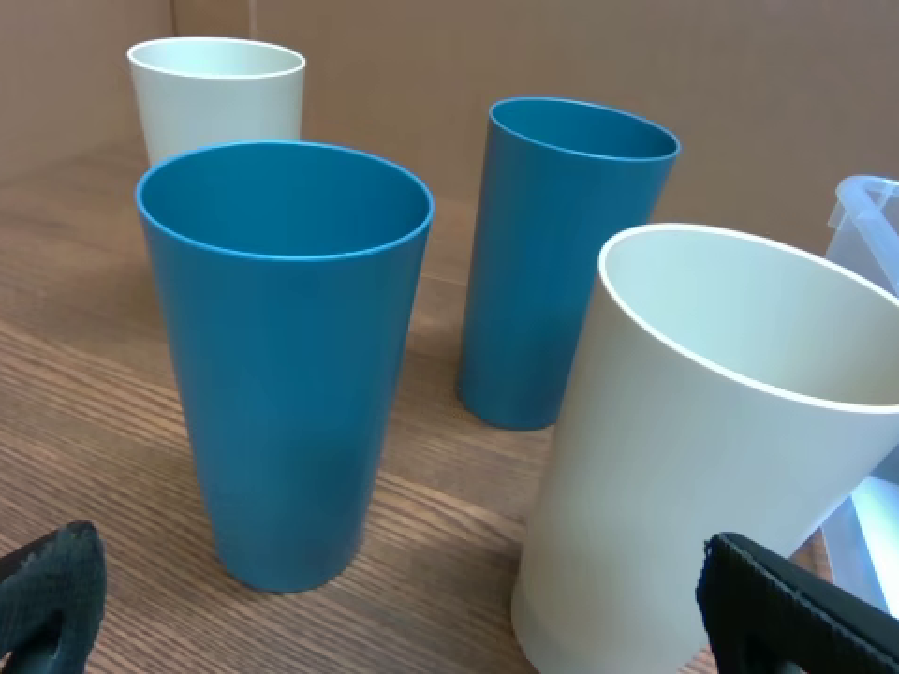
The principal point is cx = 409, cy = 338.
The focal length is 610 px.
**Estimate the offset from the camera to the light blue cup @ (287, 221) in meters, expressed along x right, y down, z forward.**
-0.047, -0.046, 0.238

